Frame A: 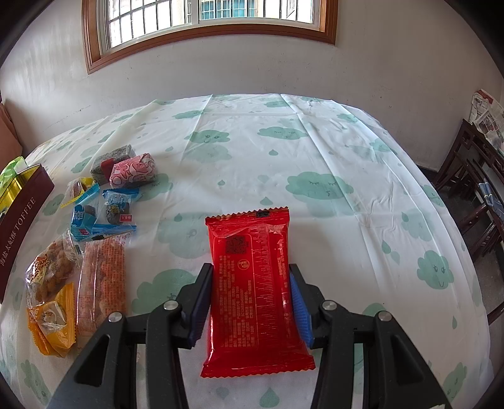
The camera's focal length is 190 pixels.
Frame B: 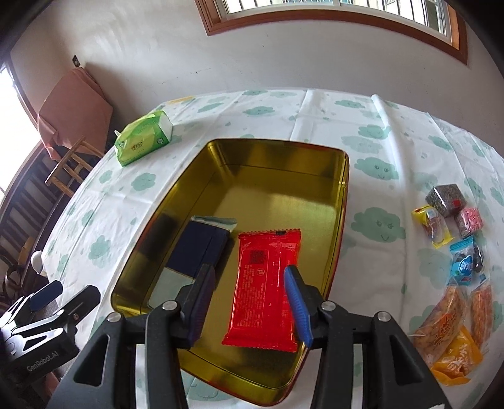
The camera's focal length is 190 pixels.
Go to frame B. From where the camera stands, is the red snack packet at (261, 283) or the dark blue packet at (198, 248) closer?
the red snack packet

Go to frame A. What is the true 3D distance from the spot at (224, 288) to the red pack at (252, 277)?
~1.7 cm

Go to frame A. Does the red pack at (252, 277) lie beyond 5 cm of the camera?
yes

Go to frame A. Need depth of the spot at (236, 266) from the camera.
~11.3 cm

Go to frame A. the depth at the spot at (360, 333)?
~6.0 cm

